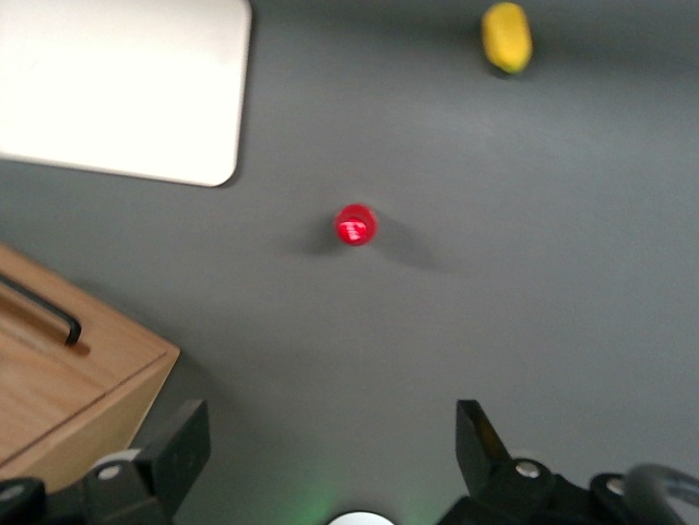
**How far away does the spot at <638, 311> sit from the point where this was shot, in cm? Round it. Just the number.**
63

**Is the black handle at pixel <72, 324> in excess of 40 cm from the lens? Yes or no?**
Yes.

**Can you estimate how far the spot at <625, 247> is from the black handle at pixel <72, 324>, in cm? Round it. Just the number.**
77

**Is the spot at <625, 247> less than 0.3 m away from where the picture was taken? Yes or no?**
No.

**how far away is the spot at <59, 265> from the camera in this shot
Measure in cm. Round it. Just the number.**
65

